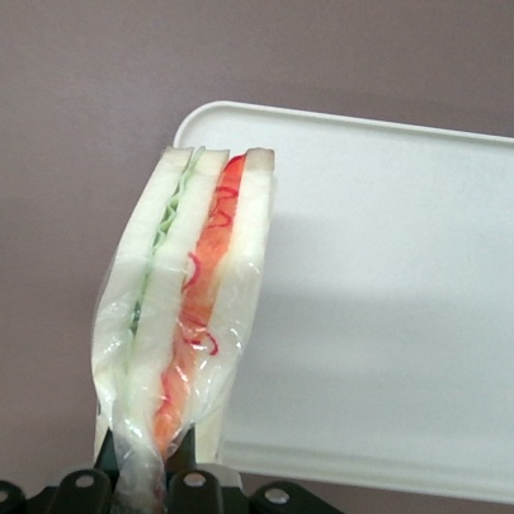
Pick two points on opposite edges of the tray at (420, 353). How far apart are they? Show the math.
Real size ≈ 26.9 cm
Opposite edges: (364, 485), (407, 126)
Apparent size = √((407 - 364)² + (485 - 126)²) = 362 px
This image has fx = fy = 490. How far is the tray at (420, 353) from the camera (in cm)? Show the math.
Depth = focal length · real size / apparent size = 490 · 26.9 / 362 = 36.4 cm
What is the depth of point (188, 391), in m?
0.141
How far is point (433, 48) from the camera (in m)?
0.327
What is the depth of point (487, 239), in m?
0.348
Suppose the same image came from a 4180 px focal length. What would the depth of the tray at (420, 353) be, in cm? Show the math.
Depth = focal length · real size / apparent size = 4180 · 26.9 / 362 = 310.6 cm
